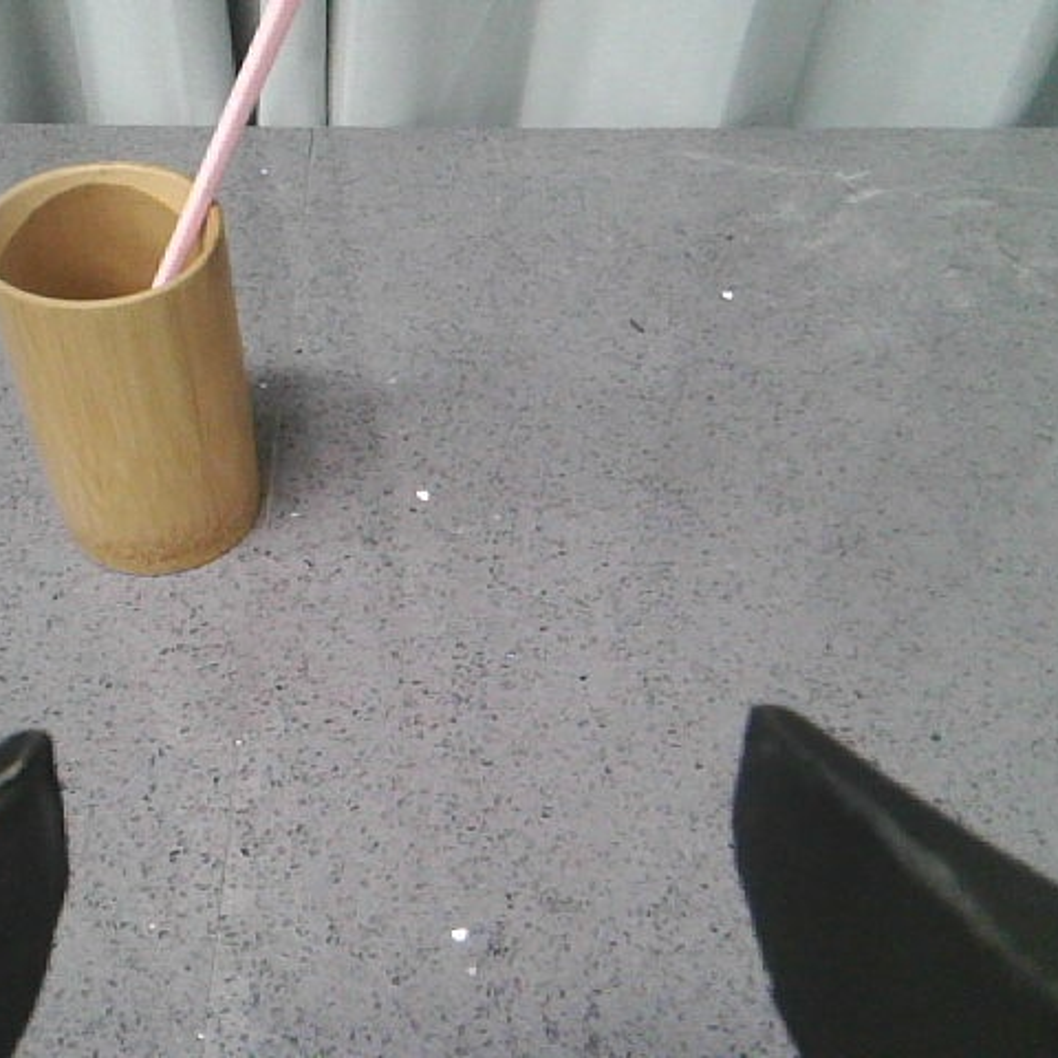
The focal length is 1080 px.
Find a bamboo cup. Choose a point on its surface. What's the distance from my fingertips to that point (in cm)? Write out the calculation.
Where the fingertips would meet: pixel (420, 801), depth ≈ 11.7 cm
Bamboo cup: pixel (126, 369), depth ≈ 33.2 cm
Forward = object depth − fingertip depth = 33.2 − 11.7 = 21.5 cm
Right of the fingertips ≈ -8.4 cm
Down from the fingertips ≈ -7.3 cm
Total distance = √(forward² + right² + down²) = √(21.5² + (-8.4)² + (-7.3)²) = 24.2 cm
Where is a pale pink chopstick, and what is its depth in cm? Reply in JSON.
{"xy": [270, 45], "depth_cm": 32.2}
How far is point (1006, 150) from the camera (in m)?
0.630
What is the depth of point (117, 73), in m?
0.639
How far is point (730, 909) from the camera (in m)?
0.326
